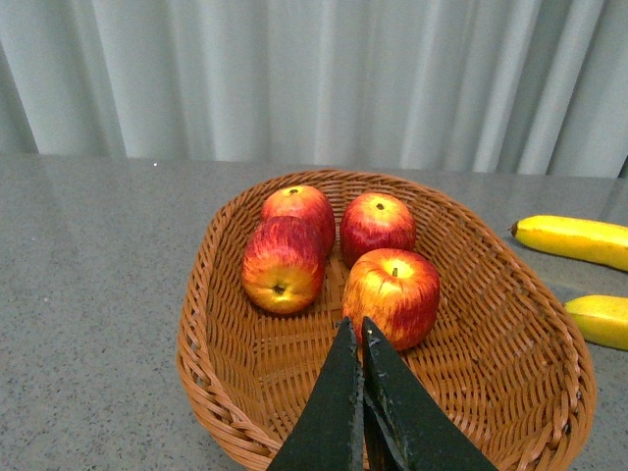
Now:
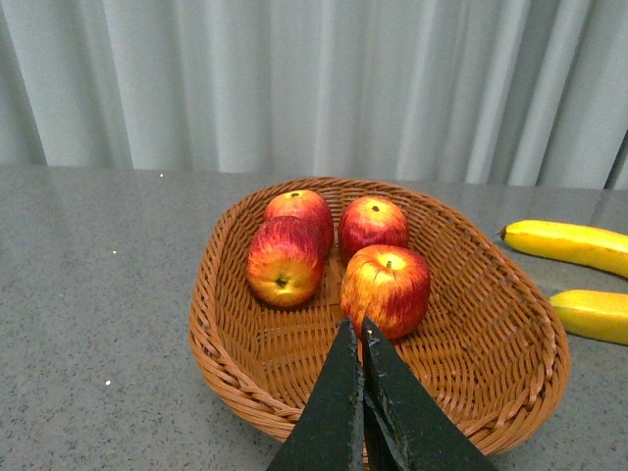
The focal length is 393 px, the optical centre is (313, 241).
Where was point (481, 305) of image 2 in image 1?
[493, 314]
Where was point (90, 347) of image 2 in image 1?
[76, 359]
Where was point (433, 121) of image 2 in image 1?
[440, 106]
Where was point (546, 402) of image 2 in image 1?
[572, 441]
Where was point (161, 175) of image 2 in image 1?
[155, 164]
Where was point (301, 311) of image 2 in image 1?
[301, 318]
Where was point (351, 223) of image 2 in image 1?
[354, 222]
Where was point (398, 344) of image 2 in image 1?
[404, 356]
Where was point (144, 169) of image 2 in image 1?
[138, 157]
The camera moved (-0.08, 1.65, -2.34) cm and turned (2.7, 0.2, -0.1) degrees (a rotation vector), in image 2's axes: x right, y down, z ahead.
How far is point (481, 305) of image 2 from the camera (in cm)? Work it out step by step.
In image 1: (493, 314)
Lens distortion: small
Without the rotation = (493, 314) rotated by (-2.7, -0.2, 0.1) degrees = (493, 334)
Shift in y = 334 - 305 = 29 px
Pixels from centre = 334 - 241 = 93 px
Depth = (focal length * move down - pixels from centre * move ahead) / shift = (393 * 1.65 - 93 * (-2.34)) / 29 = (648.45 - (-217.62)) / 29 = 866.07 / 29 = 29.9 cm
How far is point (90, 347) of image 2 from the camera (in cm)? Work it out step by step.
In image 1: (76, 359)
Lens distortion: small
Without the rotation = (76, 359) rotated by (-2.7, -0.2, 0.1) degrees = (70, 379)
Shift in y = 379 - 347 = 32 px
Pixels from centre = 379 - 241 = 138 px
Depth = (focal length * move down - pixels from centre * move ahead) / shift = (393 * 1.65 - 138 * (-2.34)) / 32 = (648.45 - (-322.92)) / 32 = 971.37 / 32 = 30.4 cm
